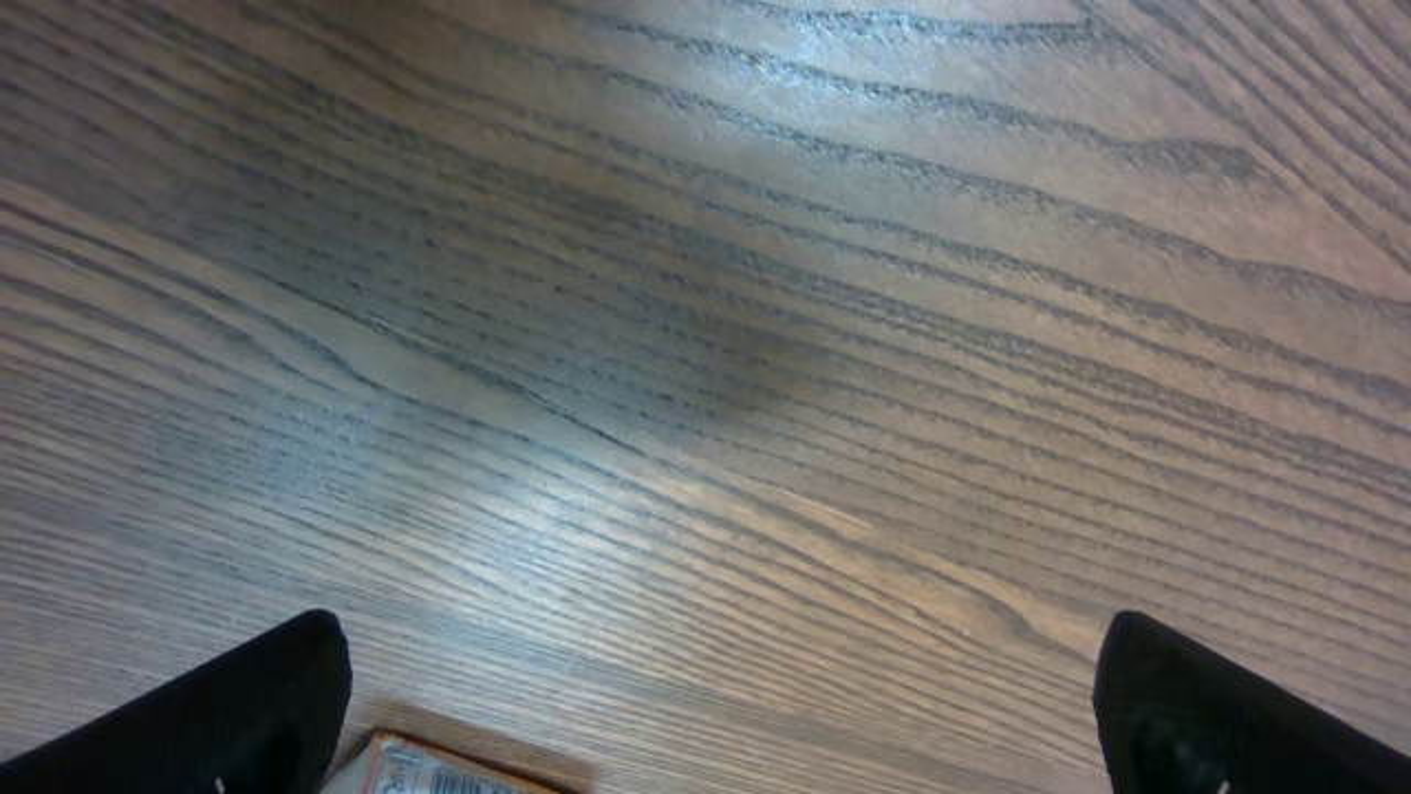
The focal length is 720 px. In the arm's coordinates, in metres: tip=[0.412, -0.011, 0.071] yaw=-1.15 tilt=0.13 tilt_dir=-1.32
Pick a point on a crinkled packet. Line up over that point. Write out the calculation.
Crinkled packet: at (400, 764)
Spot straight below the gripper: (661, 389)
Offset right in the picture ≈ -0.079 m
Offset up in the picture ≈ -0.115 m
Picture right, in the arm's axes = (cos(yaw), sin(yaw)) = (cos(-1.15), sin(-1.15)) = (0.408, -0.913)
Picture up, in the arm's axes = (-sin(yaw), cos(yaw)) = (0.913, 0.408)
Move = offset right × picture right + offset up × picture up = -0.079 × (0.408, -0.913) + (-0.115) × (0.913, 0.408) = (-0.137, 0.025) m
New position = tip + move = (0.412, -0.011) + (-0.137, 0.025) = (0.275, 0.014) m
Distance to move = √((-0.137)² + 0.025²) = 0.139 m
Already lined up (within 0.02 m)? 0.139 ≥ 0.02, so no
